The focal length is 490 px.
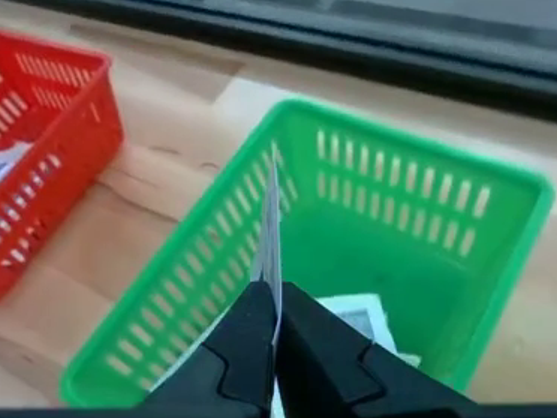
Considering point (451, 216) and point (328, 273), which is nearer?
point (451, 216)

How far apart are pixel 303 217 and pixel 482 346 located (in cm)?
11.6

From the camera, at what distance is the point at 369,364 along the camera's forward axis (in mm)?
71

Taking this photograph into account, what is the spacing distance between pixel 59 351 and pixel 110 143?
0.404 feet

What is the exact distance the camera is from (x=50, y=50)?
0.917 feet

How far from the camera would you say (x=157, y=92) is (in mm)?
322

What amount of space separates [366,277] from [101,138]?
0.167m

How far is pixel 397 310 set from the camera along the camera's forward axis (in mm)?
213

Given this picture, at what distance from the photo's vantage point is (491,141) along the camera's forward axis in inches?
10.05

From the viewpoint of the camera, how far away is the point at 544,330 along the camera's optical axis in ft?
0.660

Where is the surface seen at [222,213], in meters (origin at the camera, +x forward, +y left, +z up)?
(0.201, 0.024, -0.002)

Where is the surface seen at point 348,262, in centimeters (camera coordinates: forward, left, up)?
(22.9, -3.2, -2.5)

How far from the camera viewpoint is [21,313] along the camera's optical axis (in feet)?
0.801

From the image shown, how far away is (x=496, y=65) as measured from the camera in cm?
26.1

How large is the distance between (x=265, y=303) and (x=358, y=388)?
0.032m

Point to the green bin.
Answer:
(207,282)

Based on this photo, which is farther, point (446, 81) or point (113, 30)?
point (113, 30)

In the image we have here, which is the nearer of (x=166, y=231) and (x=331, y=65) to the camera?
(x=166, y=231)

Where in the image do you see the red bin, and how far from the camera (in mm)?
(44,93), 315 mm

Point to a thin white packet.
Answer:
(270,220)
